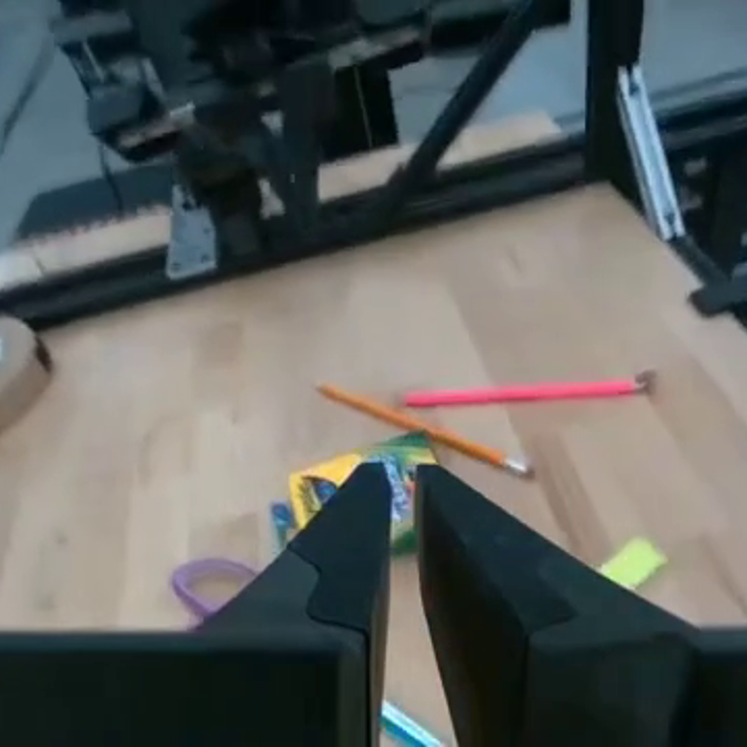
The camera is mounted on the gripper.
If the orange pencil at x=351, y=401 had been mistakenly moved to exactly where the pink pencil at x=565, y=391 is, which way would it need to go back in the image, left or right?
left
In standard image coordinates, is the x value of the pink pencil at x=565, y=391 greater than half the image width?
yes
